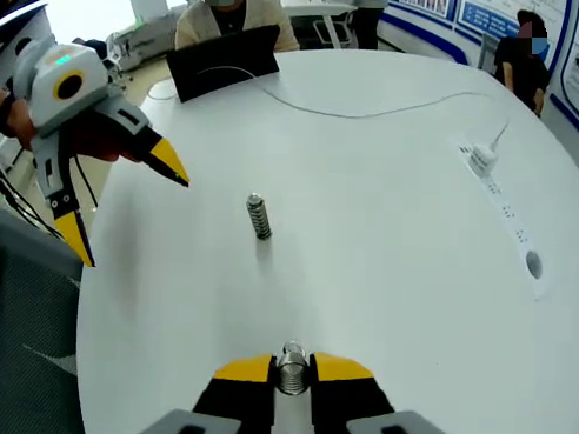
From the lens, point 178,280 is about 229mm away.
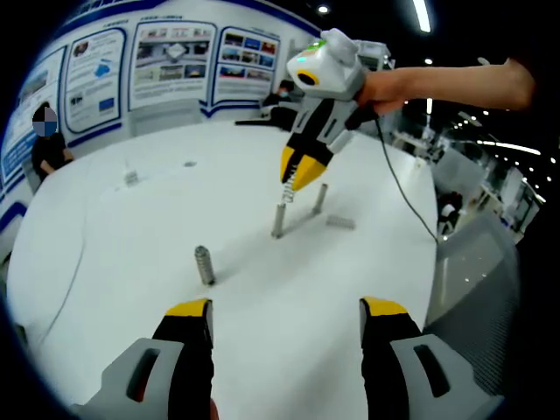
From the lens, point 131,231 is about 227mm away.
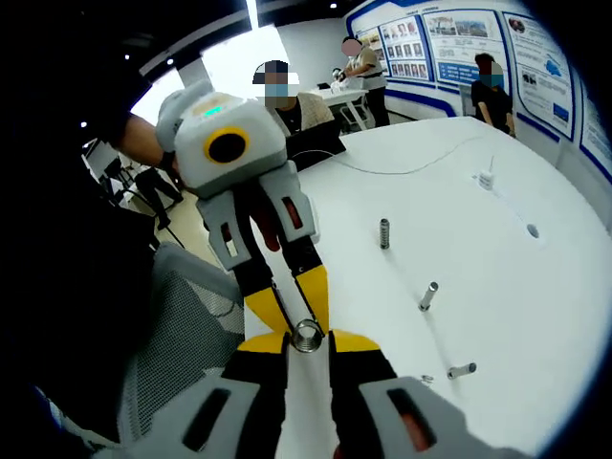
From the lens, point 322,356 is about 229mm away.
